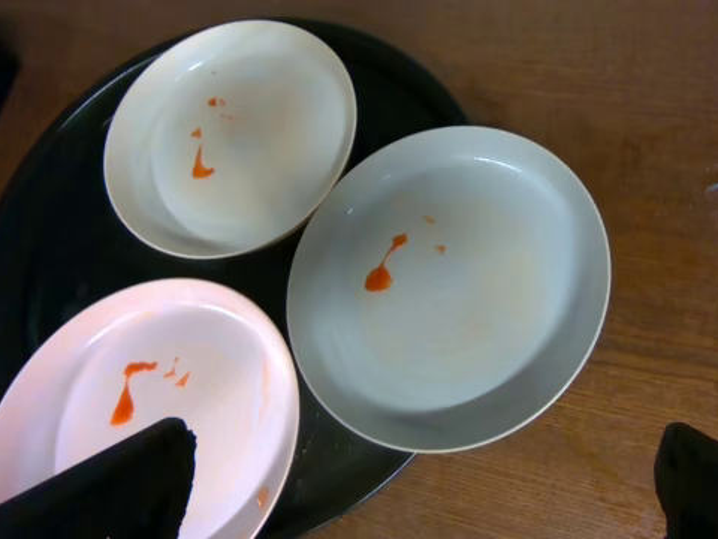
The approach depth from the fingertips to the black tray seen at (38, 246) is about 10.1 inches.
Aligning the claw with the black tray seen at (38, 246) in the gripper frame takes 11.3 inches to the left and 2.5 inches down.
